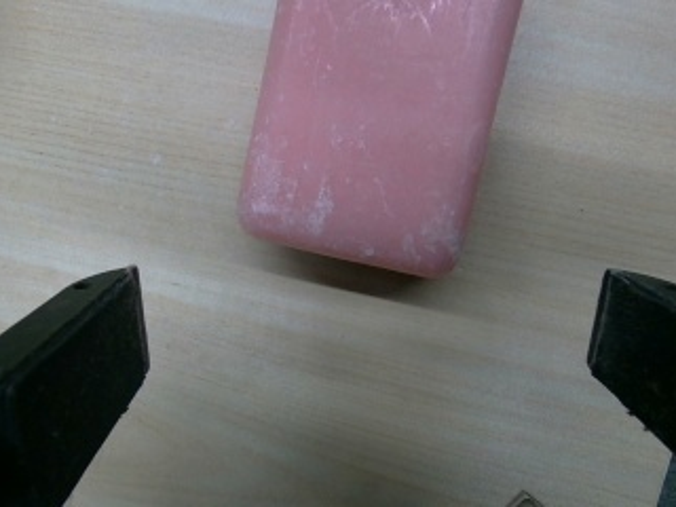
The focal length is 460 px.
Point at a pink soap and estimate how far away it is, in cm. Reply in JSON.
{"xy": [377, 127], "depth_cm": 9.6}
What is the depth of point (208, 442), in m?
0.142
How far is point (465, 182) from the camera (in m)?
0.096
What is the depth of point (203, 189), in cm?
13.4
